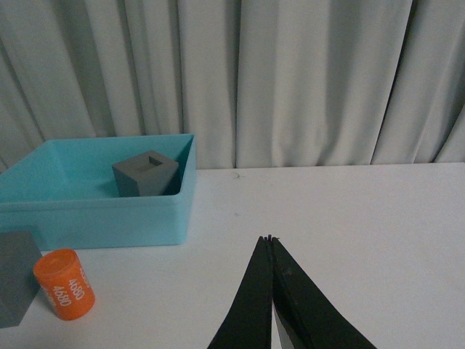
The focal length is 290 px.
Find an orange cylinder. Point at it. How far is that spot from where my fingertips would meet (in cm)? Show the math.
Where the fingertips would meet: pixel (255, 243), depth ≈ 10.0 cm
Orange cylinder: pixel (64, 284), depth ≈ 33.5 cm
Forward = object depth - fingertip depth = 33.5 - 10.0 = 23.5 cm
Right of the fingertips ≈ -20.5 cm
Down from the fingertips ≈ 10.2 cm
Distance = √(forward² + right² + down²) = √(23.5² + (-20.5)² + 10.2²) = 32.8 cm
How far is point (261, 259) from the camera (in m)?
0.085
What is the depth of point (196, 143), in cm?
65.3
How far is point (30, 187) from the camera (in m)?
0.544
